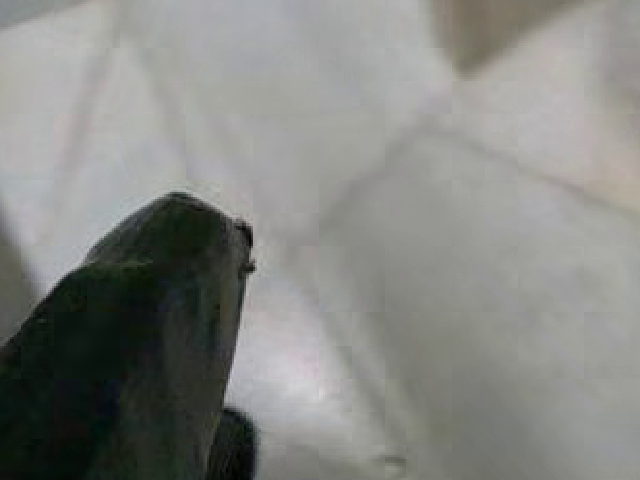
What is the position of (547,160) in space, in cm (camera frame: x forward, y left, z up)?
(68.7, -19.0, 6.6)

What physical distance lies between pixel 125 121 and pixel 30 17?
6.04 inches

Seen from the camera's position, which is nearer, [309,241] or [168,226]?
[168,226]

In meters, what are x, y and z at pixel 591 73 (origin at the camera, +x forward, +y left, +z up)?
(0.691, -0.230, 0.142)

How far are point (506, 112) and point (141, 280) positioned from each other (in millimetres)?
653

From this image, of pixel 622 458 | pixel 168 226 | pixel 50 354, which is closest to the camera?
pixel 50 354

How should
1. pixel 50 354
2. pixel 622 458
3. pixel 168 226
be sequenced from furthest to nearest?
pixel 622 458
pixel 168 226
pixel 50 354

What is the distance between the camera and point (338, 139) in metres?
0.721

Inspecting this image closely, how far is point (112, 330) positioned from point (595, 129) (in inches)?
26.27

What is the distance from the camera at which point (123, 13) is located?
0.799 metres

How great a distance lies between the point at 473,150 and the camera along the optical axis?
0.699 metres

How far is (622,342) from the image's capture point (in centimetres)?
65.6

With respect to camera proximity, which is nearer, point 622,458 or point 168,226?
point 168,226

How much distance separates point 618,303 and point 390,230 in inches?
7.69

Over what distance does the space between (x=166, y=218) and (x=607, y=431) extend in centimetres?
62.3

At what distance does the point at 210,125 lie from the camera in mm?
748

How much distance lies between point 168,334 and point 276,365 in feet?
2.053

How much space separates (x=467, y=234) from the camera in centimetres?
69.1

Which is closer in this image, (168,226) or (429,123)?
(168,226)

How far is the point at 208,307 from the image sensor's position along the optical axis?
90 millimetres

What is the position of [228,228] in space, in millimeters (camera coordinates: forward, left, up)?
(101, 10, 1)

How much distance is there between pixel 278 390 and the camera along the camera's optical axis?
69.0cm

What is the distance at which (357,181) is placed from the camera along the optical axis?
2.339 ft
